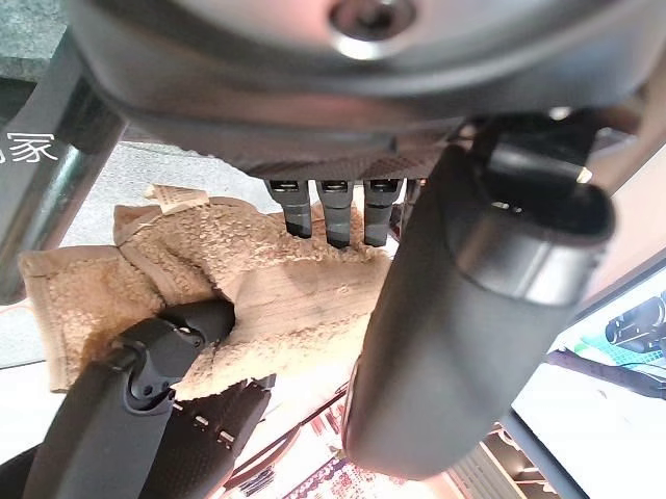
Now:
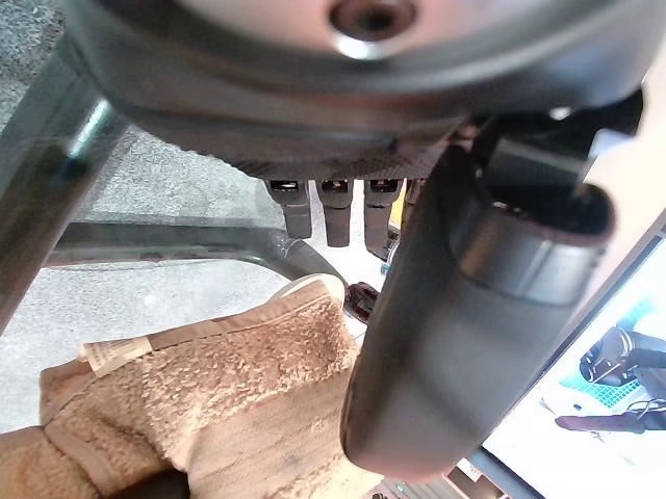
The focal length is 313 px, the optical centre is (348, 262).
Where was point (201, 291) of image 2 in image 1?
[250, 189]
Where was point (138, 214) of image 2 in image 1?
hidden
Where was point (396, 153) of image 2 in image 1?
on the gripper
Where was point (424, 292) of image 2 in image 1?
on the gripper
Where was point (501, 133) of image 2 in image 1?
on the gripper
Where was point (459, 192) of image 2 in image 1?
on the gripper
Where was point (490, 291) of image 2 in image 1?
on the gripper
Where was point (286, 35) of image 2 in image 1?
on the gripper
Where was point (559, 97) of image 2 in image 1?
on the gripper
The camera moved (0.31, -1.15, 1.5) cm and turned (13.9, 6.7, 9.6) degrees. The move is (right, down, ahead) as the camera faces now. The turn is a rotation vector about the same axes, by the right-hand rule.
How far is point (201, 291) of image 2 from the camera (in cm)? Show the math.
Same point in image 1: (250, 189)
Lens distortion: small
Corrected for the turn = (250, 189) rotated by (-13.9, -6.7, -9.6) degrees = (206, 285)
Parallax in y = 285 − 291 = -6 px, too small to triangulate
Depth ≈ 73.5 cm
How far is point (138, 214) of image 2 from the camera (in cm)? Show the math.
Same point in image 1: hidden, so can't triangulate
Depth ≈ 53.6 cm
